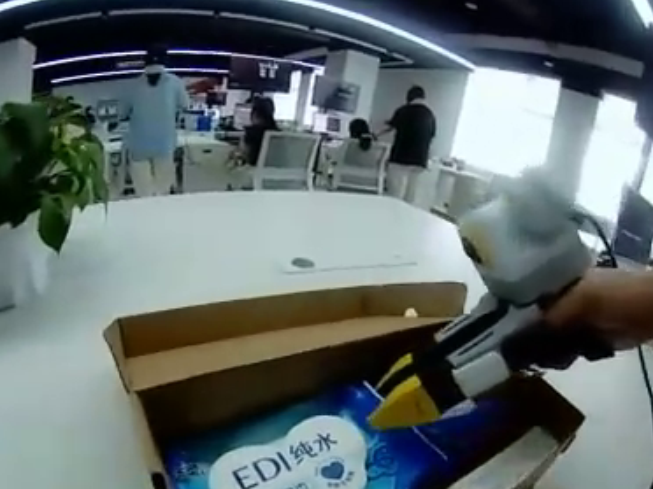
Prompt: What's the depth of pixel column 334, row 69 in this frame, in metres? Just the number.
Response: 5.8

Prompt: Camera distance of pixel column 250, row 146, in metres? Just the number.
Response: 2.7

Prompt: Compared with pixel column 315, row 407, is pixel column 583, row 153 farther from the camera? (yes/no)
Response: yes

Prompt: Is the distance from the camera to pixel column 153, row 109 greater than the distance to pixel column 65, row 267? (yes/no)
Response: yes

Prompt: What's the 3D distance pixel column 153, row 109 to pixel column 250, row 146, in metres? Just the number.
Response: 0.8

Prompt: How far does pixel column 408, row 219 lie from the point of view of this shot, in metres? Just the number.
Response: 1.1

